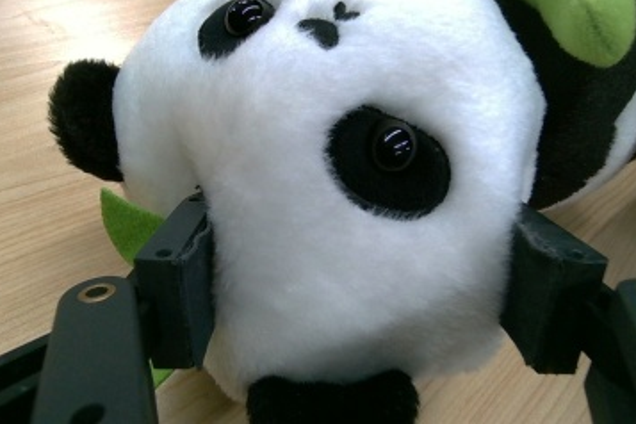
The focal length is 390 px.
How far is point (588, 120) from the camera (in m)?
0.099
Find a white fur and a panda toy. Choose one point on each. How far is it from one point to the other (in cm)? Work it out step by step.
White fur: at (358, 293), depth ~ 7.3 cm
Panda toy: at (367, 120), depth ~ 7.3 cm
Offset across the image ~ 3.3 cm
Depth offset = 7.3 - 7.3 = 0.0 cm
Straight-line distance = sqrt(offset across the image**2 + depth offset**2) = sqrt(3.3**2 + 0.0**2) = 3.3 cm
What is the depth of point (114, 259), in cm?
14.6
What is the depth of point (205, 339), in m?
0.080
